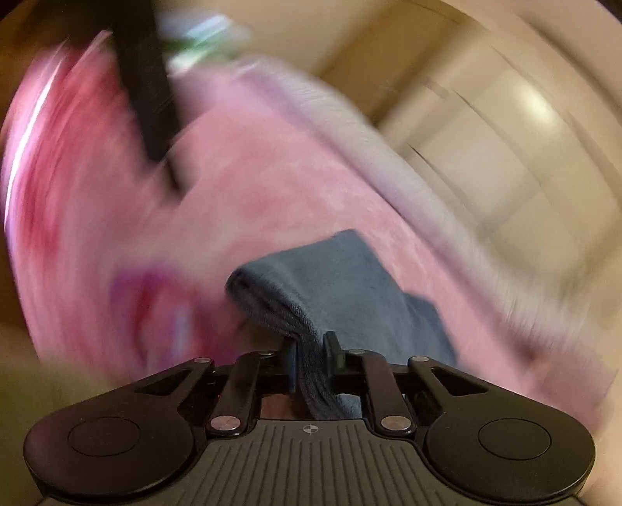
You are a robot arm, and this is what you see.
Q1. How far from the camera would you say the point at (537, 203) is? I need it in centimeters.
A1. 161.9 centimeters

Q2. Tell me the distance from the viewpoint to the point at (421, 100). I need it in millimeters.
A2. 1835 millimeters

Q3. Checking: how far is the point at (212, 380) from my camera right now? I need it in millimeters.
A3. 79 millimeters

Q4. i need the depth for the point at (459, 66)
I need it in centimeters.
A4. 159.8 centimeters

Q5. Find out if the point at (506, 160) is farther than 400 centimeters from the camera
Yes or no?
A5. no

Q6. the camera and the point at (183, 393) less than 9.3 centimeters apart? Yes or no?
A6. yes

